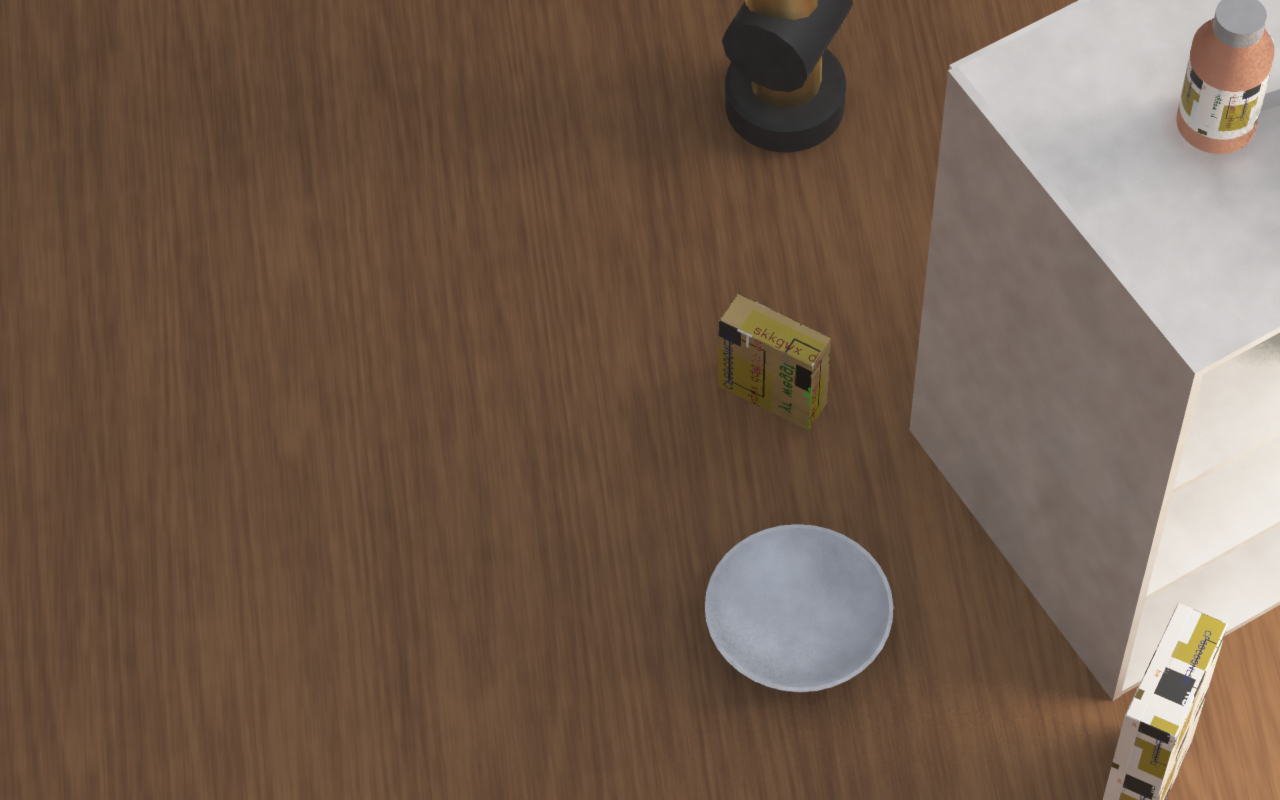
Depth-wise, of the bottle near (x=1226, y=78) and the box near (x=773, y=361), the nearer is the bottle.
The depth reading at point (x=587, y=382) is 237cm.
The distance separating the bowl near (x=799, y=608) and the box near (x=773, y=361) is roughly 18cm.
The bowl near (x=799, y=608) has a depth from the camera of 226cm.
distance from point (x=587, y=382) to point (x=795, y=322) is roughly 18cm
